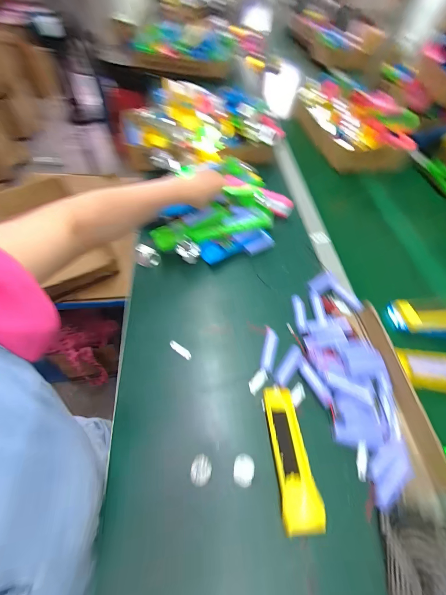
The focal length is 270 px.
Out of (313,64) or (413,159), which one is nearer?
(413,159)

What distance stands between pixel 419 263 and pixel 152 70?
1.508m

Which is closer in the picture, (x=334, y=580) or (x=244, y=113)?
(x=334, y=580)

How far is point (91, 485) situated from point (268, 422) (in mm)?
225

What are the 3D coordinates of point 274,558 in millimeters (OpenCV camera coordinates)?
(63, 321, 335)

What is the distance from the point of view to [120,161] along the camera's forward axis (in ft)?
6.648

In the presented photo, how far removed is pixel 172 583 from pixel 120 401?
23.0cm

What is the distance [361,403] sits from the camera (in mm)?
393

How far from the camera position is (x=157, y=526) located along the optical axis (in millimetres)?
363

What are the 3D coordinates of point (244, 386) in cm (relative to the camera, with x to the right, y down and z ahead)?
(3.4, 14.0, 42.9)

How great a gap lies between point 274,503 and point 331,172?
881 millimetres

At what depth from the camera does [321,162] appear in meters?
0.845

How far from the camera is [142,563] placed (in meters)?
0.340

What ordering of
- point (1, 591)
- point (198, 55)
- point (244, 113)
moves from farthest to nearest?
1. point (198, 55)
2. point (244, 113)
3. point (1, 591)

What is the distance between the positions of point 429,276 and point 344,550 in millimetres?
793

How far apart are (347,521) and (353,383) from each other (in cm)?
17.0

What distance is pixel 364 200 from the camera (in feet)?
2.889

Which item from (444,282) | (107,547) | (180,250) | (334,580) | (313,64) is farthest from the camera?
(313,64)

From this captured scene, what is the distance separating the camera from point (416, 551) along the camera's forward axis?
269mm

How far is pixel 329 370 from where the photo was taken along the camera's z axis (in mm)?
423

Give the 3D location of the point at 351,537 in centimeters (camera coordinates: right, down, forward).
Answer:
(15.8, 29.4, 33.4)

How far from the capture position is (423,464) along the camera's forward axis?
0.341 meters
